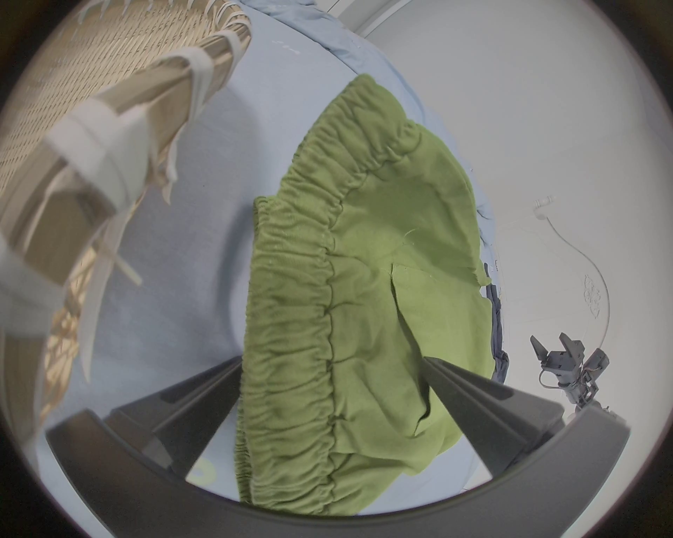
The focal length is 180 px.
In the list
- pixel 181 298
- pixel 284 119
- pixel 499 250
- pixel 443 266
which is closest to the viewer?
pixel 181 298

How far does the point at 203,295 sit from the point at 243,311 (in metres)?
0.020

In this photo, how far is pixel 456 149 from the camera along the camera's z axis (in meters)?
0.547

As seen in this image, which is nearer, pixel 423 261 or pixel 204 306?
pixel 204 306

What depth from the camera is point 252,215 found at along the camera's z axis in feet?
0.300

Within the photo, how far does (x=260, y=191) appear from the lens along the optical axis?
98 mm

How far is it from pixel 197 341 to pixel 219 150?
0.105m

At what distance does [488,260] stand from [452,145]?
1.896 feet

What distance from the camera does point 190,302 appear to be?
6.5 cm

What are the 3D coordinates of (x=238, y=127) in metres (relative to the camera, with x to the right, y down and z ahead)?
(-0.067, -0.097, 0.095)

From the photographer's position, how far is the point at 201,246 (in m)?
0.073

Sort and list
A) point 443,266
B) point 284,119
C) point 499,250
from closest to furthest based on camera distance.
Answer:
point 284,119 → point 443,266 → point 499,250

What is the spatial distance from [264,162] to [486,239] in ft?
3.256

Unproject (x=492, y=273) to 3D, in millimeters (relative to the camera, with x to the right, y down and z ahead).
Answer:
(815, 21, 768)

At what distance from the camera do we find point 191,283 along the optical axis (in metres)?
0.067

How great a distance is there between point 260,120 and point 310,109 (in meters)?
0.071

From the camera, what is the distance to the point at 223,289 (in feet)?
0.249

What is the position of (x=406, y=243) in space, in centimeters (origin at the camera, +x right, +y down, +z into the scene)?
(5.2, -1.9, 12.9)

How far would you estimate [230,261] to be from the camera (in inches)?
3.17

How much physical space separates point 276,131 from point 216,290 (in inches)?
4.83

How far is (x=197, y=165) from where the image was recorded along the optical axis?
0.075m

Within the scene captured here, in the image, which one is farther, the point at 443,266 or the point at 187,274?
the point at 443,266

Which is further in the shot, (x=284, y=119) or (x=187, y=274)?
(x=284, y=119)
